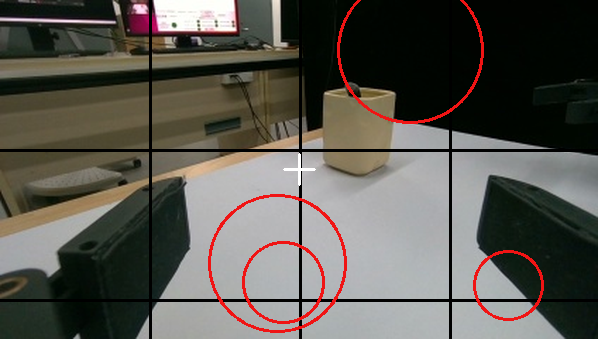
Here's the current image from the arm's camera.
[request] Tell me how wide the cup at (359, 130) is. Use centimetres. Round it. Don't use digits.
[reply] ten centimetres
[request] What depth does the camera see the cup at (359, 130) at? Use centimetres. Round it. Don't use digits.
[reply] forty centimetres
